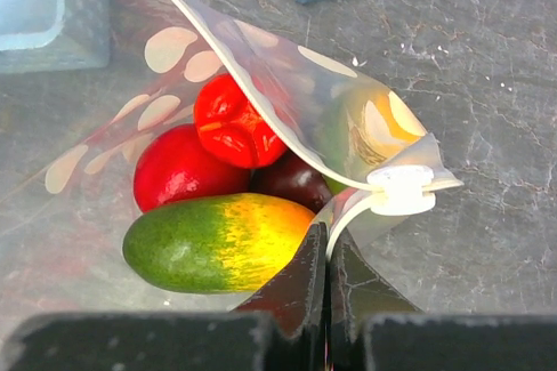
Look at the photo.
**Does the red fruit at (176, 169) fall outside a 8.1cm radius around the gripper's fingertips? Answer yes or no.**
Yes.

**Is the red pepper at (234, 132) to the right of the robot's fingers? Answer yes or no.**
No.

